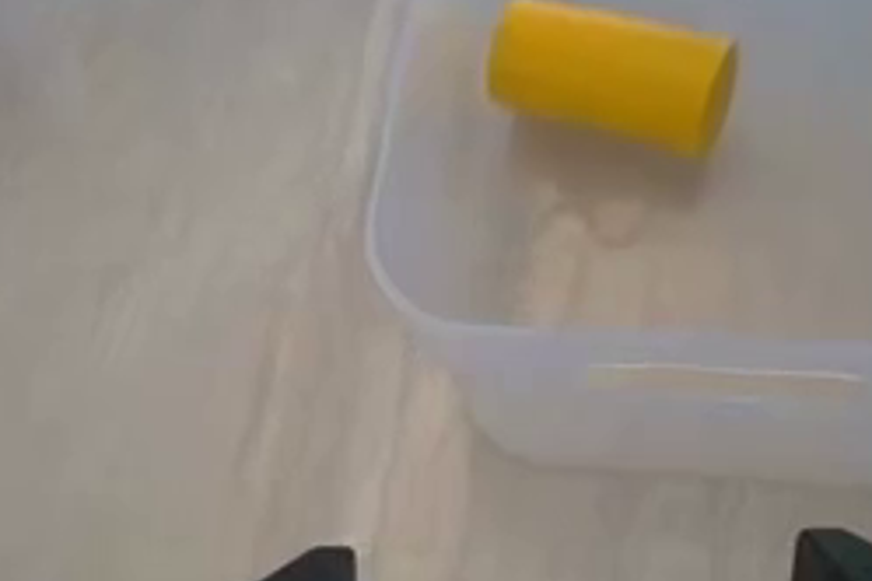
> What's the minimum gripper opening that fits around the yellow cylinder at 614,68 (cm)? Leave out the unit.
3.0
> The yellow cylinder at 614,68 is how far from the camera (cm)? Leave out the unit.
29.1
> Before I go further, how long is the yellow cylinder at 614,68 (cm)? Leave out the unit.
6.4
